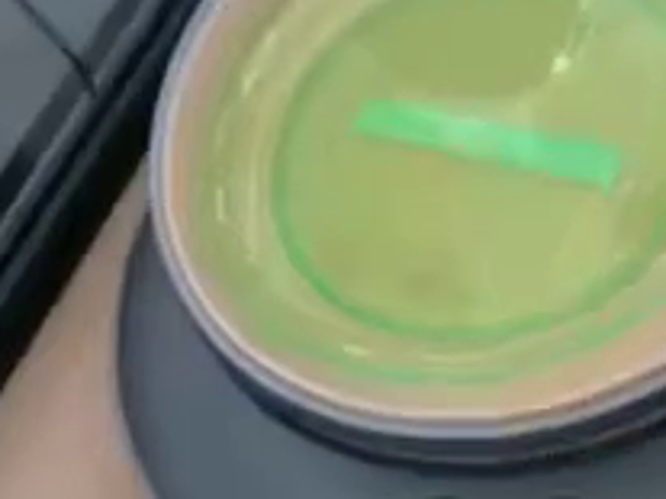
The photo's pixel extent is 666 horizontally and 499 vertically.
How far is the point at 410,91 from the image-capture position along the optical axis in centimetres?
30.5

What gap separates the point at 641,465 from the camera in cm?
25.0

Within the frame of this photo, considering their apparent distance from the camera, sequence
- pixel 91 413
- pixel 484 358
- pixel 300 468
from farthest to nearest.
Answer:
pixel 91 413 > pixel 300 468 > pixel 484 358

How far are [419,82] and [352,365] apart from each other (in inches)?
3.61

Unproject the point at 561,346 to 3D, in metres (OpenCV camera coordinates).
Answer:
(0.054, 0.023, 0.242)

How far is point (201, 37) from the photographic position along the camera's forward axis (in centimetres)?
32.3

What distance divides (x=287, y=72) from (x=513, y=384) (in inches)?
5.01

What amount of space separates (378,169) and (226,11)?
7.2 cm

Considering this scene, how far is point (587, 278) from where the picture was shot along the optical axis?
10.01 inches

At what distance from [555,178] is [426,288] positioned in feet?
0.146

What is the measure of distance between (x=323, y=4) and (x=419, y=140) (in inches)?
2.28

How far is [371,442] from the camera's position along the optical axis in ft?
0.828

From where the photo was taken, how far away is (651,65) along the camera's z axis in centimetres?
27.5

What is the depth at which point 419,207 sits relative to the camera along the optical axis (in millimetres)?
286

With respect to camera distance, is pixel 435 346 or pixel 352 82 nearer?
pixel 435 346

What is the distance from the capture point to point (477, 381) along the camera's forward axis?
24.2 centimetres

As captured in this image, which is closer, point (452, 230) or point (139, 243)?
point (452, 230)

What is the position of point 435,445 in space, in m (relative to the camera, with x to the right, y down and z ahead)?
(0.025, 0.047, 0.243)

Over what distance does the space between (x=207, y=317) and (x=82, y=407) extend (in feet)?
0.288

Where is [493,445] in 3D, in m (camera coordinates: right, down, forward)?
(0.038, 0.046, 0.240)

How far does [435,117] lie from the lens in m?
0.298

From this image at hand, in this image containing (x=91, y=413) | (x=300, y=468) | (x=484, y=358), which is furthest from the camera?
(x=91, y=413)

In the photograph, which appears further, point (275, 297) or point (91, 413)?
point (91, 413)
